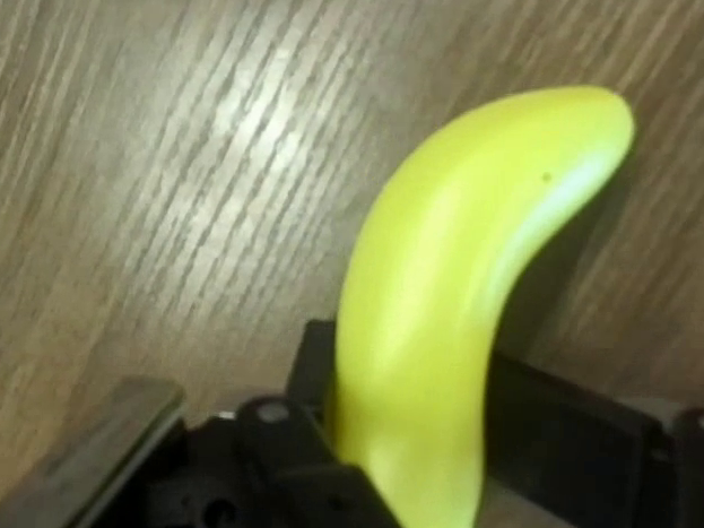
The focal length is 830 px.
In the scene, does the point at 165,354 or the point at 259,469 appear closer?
the point at 259,469

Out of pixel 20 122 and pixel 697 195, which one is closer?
pixel 697 195

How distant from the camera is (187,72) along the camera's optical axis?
181 millimetres

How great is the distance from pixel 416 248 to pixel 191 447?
0.167ft

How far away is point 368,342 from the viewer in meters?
0.146

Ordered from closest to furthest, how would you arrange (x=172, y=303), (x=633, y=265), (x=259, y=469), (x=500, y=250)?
(x=259, y=469), (x=500, y=250), (x=633, y=265), (x=172, y=303)

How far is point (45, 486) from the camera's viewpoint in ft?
0.335

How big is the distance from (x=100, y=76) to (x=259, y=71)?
1.51 inches

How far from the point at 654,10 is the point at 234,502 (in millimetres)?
117

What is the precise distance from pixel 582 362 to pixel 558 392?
3.3 centimetres

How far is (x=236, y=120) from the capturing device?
0.592 ft

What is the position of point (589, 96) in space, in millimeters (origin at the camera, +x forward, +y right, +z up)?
(152, 41, 29)

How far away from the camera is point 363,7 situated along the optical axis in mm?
172

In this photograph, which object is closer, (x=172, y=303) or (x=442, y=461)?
(x=442, y=461)

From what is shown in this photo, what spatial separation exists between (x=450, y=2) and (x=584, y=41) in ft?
0.087

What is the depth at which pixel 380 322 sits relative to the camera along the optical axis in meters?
0.146

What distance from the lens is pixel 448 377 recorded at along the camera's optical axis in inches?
5.72

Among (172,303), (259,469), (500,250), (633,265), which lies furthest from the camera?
(172,303)

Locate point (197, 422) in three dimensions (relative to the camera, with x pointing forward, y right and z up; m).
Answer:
(0.193, -0.037, -0.038)

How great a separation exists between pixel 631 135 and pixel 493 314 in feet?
0.132

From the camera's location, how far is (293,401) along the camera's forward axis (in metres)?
0.132

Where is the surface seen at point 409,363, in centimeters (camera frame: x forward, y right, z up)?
(14.4, 1.0, -1.7)

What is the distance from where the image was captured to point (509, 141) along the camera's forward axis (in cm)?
14.5
